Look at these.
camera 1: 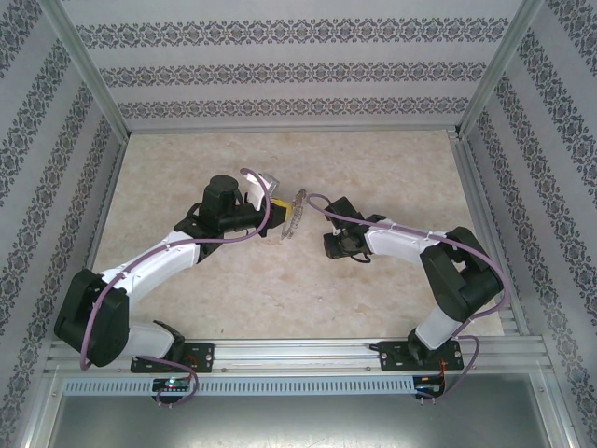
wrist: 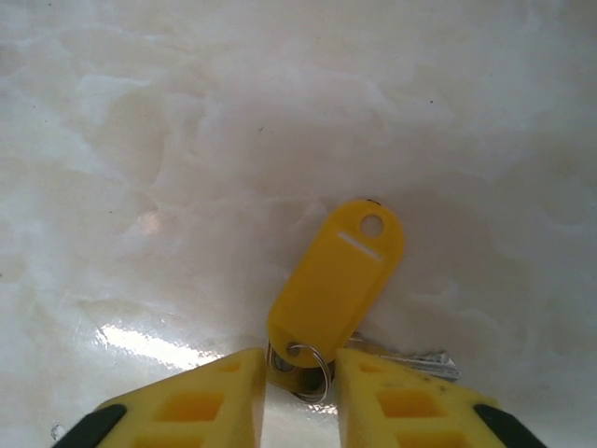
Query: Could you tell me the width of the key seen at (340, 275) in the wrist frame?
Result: roughly 22 mm
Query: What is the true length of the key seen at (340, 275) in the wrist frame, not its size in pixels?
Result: roughly 57 mm
